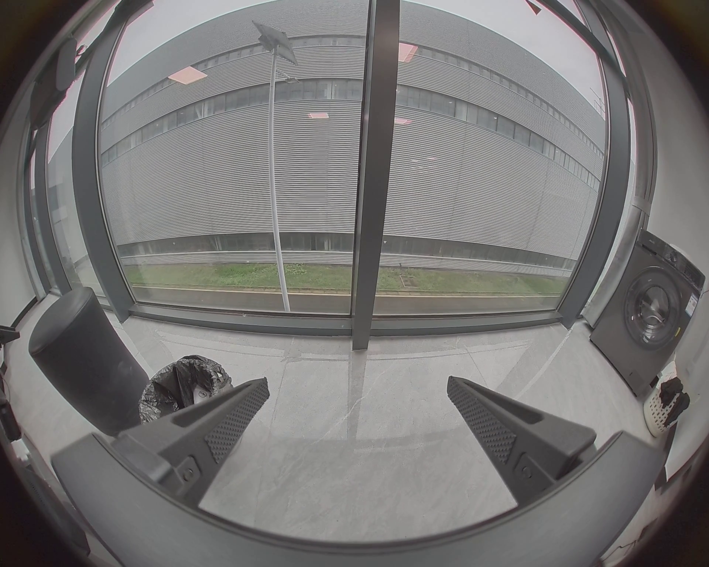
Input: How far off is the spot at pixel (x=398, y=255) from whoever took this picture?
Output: Depth: 76.0 centimeters.
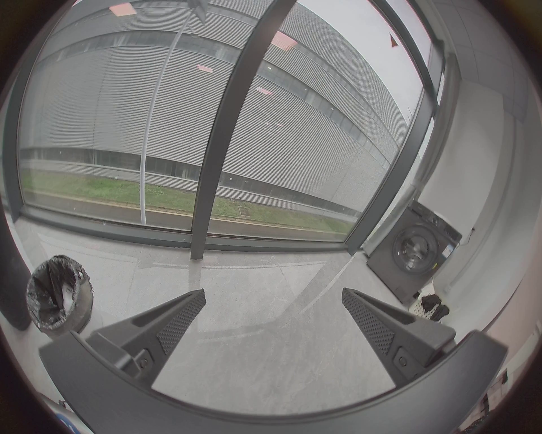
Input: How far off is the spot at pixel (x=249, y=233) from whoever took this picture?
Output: Depth: 96.4 centimeters.
